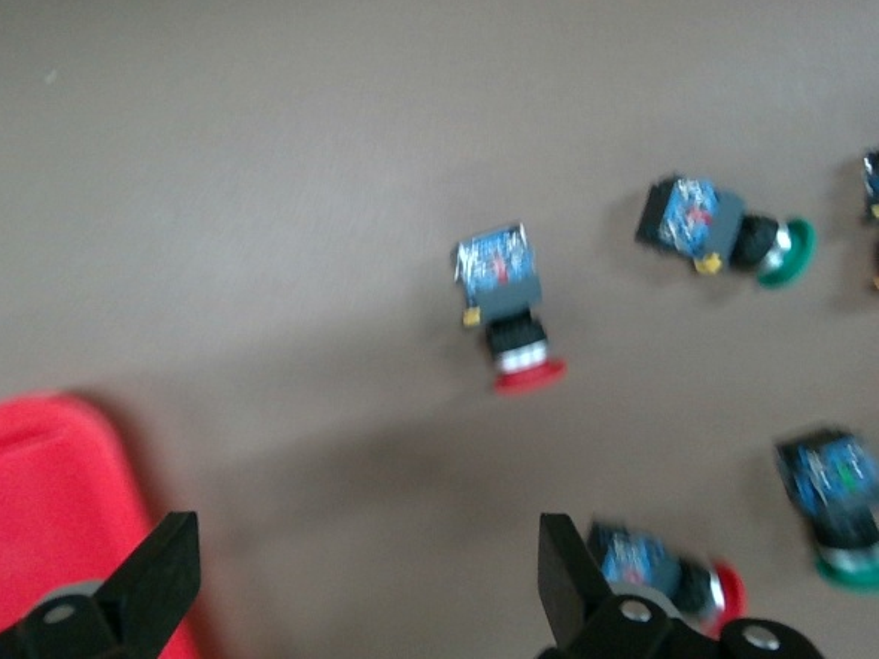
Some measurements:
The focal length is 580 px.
Q: The red tray at (15, 495): how far in front of the fingers, along the direction the hand points in m?
A: 0.121 m
Q: The red buttons at (510, 303): how far in front of the fingers, along the direction the hand points in m?
A: 0.126 m
Q: To line the tool tip up with the red buttons at (510, 303), do you move up or down in the image?
A: up
Q: What's the horizontal offset of the red buttons at (510, 303) from the tool tip in this view in m?
A: 0.061 m right
Q: How big is the sideways gap from the hand to the red tray at (15, 495), and which way in m?
A: 0.188 m left
